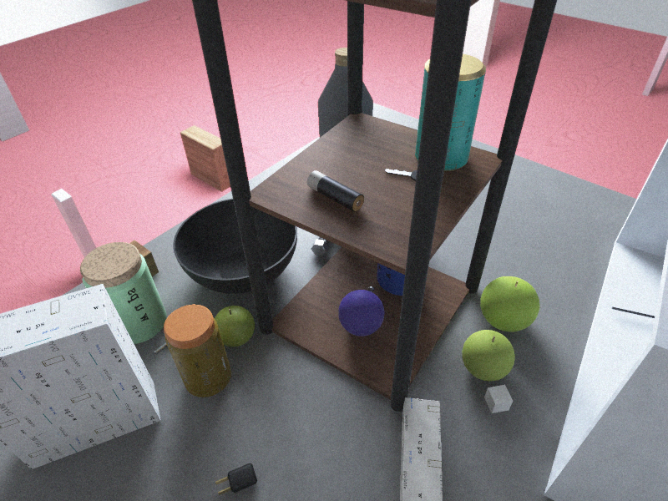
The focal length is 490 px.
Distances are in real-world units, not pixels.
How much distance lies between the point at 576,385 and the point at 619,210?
0.44m

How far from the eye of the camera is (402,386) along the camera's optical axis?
1.954 feet

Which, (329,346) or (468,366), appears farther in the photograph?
(329,346)

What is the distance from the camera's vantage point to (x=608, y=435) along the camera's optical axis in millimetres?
443

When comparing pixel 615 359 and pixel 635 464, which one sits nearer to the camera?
pixel 635 464

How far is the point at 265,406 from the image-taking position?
0.65m

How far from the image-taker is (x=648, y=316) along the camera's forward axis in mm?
718

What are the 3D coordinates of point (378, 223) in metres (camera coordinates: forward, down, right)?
(0.529, -0.029, 0.048)

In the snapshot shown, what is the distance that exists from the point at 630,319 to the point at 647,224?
0.18 metres

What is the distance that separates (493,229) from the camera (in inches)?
27.20

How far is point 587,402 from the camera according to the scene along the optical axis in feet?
2.07

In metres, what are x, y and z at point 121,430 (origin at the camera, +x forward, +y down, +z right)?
(0.616, 0.227, -0.268)

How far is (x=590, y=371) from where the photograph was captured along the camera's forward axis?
0.67 metres

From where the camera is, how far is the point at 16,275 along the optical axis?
2.12 m

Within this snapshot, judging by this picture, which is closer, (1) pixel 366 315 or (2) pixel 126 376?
(2) pixel 126 376

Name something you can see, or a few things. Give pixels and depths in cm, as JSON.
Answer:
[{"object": "battery", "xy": [336, 190], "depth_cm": 54.3}, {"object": "bowl", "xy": [223, 250], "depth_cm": 85.5}, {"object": "jar", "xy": [197, 350], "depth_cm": 58.6}]

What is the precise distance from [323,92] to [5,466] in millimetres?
658

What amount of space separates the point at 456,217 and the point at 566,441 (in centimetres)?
31.4
